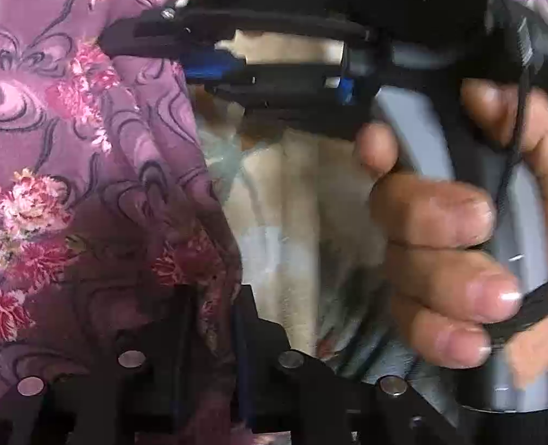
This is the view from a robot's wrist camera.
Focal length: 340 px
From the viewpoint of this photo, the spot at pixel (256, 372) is 8.2 centimeters away.
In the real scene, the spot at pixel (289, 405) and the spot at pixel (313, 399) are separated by 0.7 centimeters, point to point.
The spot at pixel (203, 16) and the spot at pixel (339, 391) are 11.5 centimeters apart.
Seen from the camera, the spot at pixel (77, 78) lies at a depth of 11.6 centimeters.
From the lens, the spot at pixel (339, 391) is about 7.2 centimeters away.
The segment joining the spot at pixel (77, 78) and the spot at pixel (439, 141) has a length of 14.1 centimeters.
